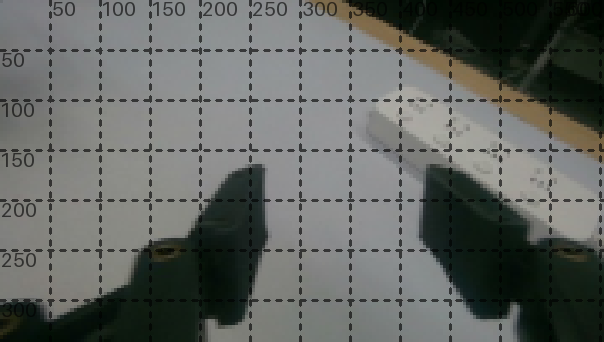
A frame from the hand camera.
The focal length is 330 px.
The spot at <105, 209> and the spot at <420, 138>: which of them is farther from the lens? spot at <420, 138>
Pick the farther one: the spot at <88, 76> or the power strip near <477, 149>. spot at <88, 76>
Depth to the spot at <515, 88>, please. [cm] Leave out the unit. 161.1
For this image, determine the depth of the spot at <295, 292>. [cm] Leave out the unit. 21.9
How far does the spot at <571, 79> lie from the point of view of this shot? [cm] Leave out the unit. 161.4
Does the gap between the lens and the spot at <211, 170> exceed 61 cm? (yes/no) no
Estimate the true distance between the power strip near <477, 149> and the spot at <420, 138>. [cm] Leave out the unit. 5.2
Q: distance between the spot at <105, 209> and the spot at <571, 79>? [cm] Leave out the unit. 208.8
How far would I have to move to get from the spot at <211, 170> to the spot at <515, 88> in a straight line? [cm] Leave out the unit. 180.2
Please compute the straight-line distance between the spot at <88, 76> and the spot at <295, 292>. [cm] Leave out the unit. 30.9
